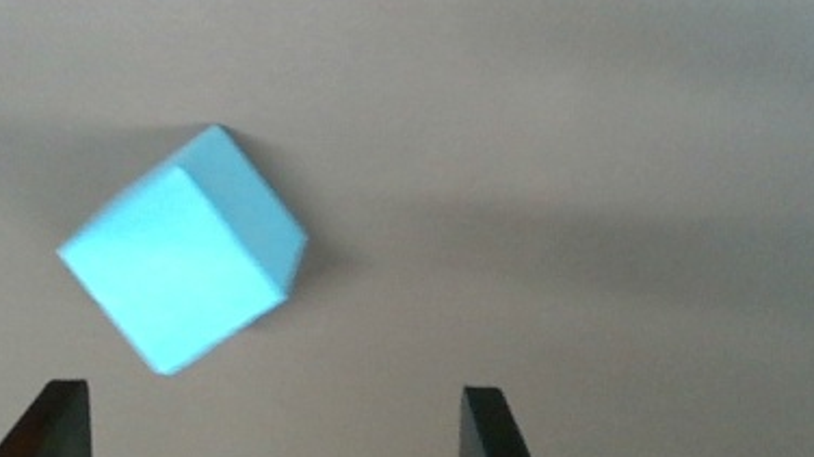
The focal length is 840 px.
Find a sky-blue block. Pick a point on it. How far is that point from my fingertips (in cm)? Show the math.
Where the fingertips would meet: at (274, 445), depth: about 16.4 cm
Sky-blue block: at (193, 254), depth: about 29.9 cm
Forward = object depth - fingertip depth = 29.9 - 16.4 = 13.5 cm
Right of the fingertips: about -3.7 cm
Down from the fingertips: about -1.7 cm
Distance = sqrt(forward^2 + right^2 + down^2) = sqrt(13.5^2 + (-3.7)^2 + (-1.7)^2) = 14.1 cm
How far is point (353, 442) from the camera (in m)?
0.379
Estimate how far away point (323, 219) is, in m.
0.353
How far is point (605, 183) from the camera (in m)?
0.336
